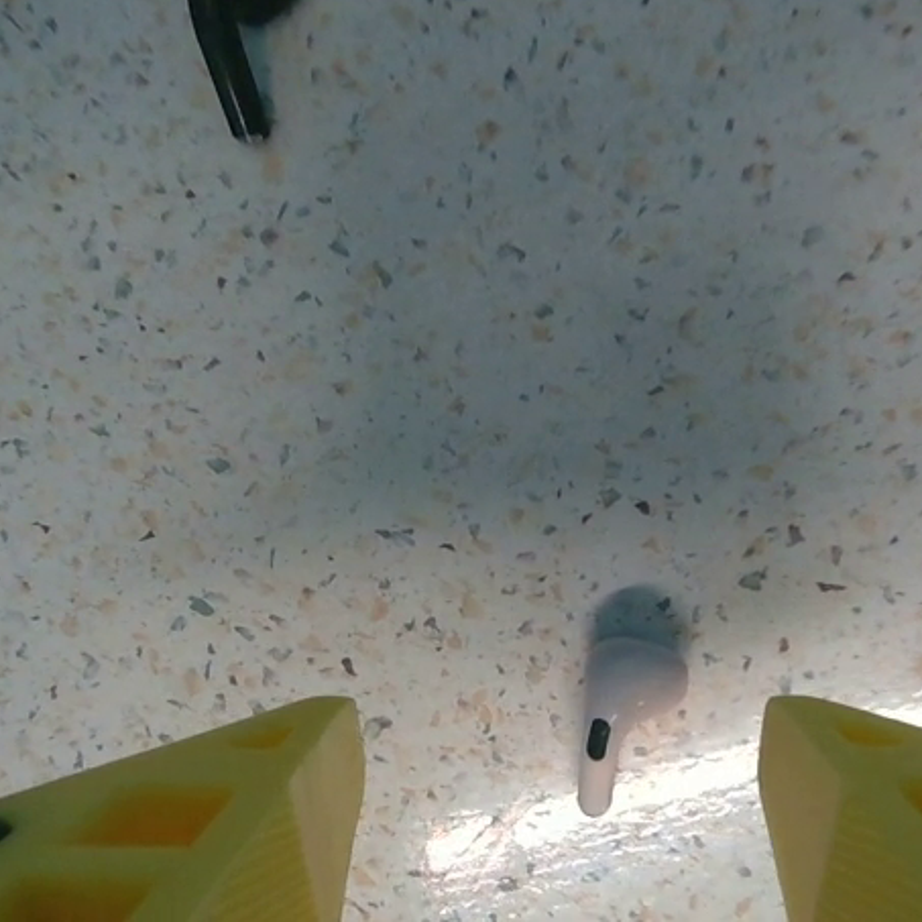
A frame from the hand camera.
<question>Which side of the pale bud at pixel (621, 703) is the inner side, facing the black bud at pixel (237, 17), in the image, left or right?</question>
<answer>left</answer>
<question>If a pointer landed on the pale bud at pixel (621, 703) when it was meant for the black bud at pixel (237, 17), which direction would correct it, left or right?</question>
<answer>left</answer>
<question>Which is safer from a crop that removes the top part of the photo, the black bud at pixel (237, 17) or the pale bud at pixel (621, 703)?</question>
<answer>the pale bud</answer>
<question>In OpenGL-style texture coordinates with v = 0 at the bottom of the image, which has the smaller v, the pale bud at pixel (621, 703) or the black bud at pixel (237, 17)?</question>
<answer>the pale bud</answer>
